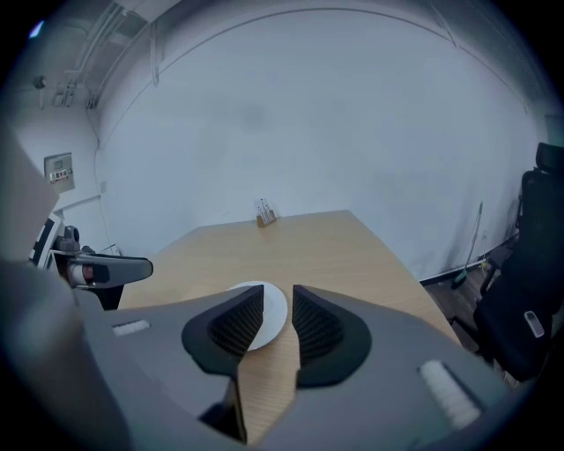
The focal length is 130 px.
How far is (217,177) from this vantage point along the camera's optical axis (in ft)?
2.309

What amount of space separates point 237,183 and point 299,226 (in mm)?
416

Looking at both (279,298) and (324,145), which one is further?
(324,145)

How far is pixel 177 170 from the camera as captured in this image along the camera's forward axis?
733mm

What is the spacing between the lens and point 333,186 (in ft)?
2.022

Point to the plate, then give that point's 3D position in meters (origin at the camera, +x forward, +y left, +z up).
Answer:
(267,314), at (0.209, 0.023, -0.163)

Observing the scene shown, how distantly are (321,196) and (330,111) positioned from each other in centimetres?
41.9

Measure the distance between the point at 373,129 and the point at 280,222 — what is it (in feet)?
2.122

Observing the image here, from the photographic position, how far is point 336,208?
651 mm

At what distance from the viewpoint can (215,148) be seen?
646 millimetres

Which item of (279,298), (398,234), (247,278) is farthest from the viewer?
(398,234)

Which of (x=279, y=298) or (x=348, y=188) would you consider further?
(x=348, y=188)

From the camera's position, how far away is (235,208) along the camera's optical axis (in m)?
0.751

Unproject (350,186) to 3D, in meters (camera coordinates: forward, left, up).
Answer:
(0.600, -0.342, 0.181)

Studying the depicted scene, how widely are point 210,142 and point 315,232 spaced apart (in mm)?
737

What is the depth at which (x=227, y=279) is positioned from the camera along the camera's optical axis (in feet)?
1.039

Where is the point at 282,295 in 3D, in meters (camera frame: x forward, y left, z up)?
(0.241, -0.003, -0.142)

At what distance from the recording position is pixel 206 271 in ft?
1.173
